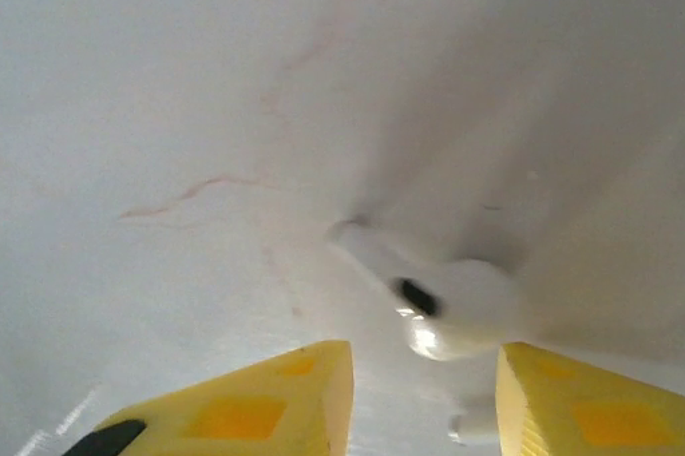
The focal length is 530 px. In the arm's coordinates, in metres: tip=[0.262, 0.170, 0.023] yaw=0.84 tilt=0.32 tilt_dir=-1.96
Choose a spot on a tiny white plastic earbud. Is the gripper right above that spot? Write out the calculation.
Tiny white plastic earbud: at (444, 301)
Where the gripper would land: (434, 340)
Error right in the image ≈ 0.001 m
Error up in the image ≈ 0.009 m
Image right, in the arm's axes = (cos(yaw), sin(yaw)) = (cos(0.84), sin(0.84)) = (0.667, 0.745)
Image up, in the arm's axes = (-sin(yaw), cos(yaw)) = (-0.745, 0.667)
Move = error right × image right + error up × image up = 0.001 × (0.667, 0.745) + 0.009 × (-0.745, 0.667) = (-0.006, 0.007) m
Goal = tip + move = (0.262, 0.170) + (-0.006, 0.007) = (0.256, 0.177) m
Length of the move = √((-0.006)² + 0.007²) = 0.009 m
Lined up (within 0.02 m)? 0.009 < 0.02, so yes
